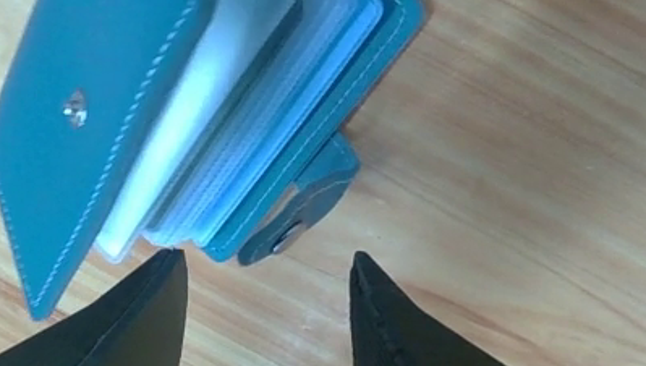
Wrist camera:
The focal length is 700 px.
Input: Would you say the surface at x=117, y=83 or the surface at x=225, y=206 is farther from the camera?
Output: The surface at x=225, y=206 is further away.
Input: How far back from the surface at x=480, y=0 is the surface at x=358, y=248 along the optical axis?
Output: by 47 millimeters
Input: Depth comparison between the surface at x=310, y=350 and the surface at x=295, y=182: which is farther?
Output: The surface at x=310, y=350, I'd say.
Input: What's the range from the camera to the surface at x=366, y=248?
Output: 204 millimeters.
